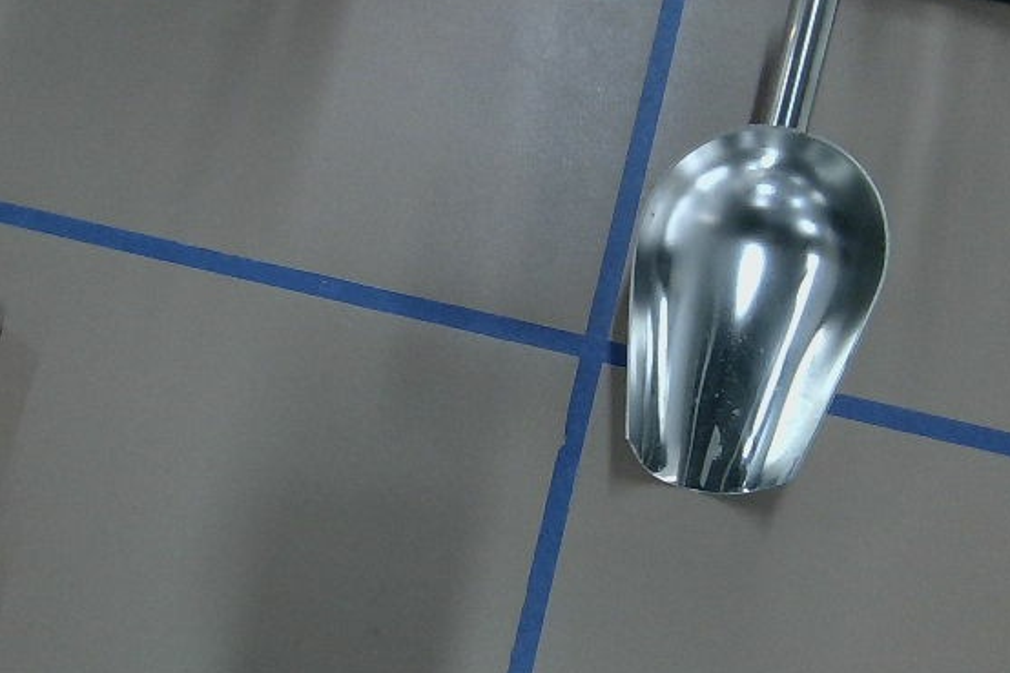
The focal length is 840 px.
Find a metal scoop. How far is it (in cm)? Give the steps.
Location: (762, 230)
Edges: (655, 189), (885, 222)
Apparent size = sqrt((885 - 655)^2 + (222 - 189)^2) = 232 px
Real size ≈ 8.7 cm
Depth = focal length * real size / apparent size = 840 * 8.7 / 232 = 31.5 cm
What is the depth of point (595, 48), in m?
0.38
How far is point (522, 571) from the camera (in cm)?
35.0
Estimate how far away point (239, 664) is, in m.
0.35
